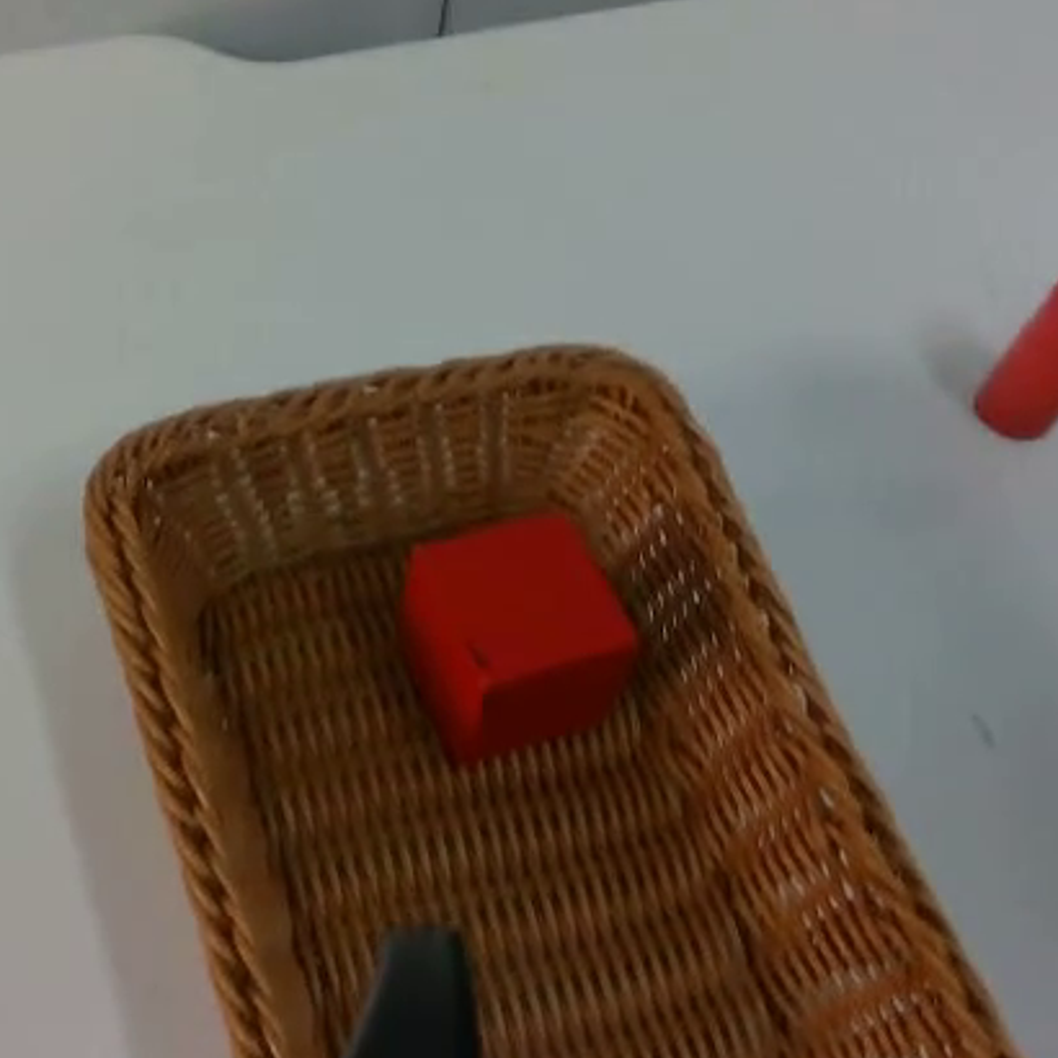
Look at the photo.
Which is the more faraway one, the cube near (x=519, y=633) or the cylinder near (x=1051, y=357)? Tell me briefly.
Answer: Probably the cylinder.
What's the grasp width for the cube near (x=519, y=633)? Give it in centimeters. A rough figure will do. Tell me briefly.
Answer: Approximately 6 cm.
Give the depth of the basket near (x=112, y=543) relative to the camera. Give it in centimeters. A rough figure will do. Tell me briefly.
Answer: Close to 45 cm.
